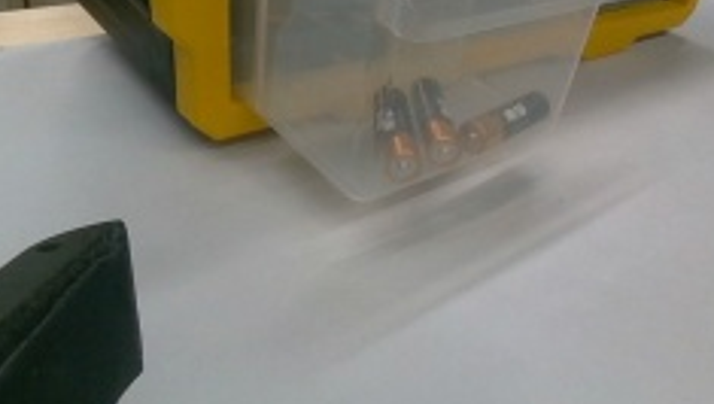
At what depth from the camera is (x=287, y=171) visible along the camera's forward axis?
28.5 cm

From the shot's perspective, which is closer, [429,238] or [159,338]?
[159,338]

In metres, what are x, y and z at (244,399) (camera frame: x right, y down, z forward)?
(-0.032, 0.057, 0.189)

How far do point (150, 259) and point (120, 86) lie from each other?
132mm

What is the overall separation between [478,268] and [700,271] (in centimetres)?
9.4

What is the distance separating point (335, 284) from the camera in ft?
0.76

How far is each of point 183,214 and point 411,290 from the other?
92mm

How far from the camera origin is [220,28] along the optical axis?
0.26 m

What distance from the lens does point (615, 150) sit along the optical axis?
1.096ft

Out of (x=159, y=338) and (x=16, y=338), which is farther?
(x=159, y=338)

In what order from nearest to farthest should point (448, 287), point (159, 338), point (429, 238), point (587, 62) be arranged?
point (159, 338) < point (448, 287) < point (429, 238) < point (587, 62)

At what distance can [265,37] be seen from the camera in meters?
0.24

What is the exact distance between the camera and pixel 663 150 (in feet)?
1.12

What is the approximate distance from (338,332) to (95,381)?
142 mm

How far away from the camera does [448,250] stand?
25.4cm

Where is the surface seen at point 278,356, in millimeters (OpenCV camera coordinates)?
(-24, 48, 203)

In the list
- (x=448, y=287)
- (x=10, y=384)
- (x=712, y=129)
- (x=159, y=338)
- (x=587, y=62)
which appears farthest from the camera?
(x=587, y=62)

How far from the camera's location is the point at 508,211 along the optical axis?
11.04 inches

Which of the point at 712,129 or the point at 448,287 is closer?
the point at 448,287

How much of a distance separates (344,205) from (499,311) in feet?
0.25

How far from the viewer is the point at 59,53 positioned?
13.77 inches

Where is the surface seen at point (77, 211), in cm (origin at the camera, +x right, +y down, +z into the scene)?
(-10.4, 0.3, 24.9)

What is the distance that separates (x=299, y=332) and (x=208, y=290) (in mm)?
36
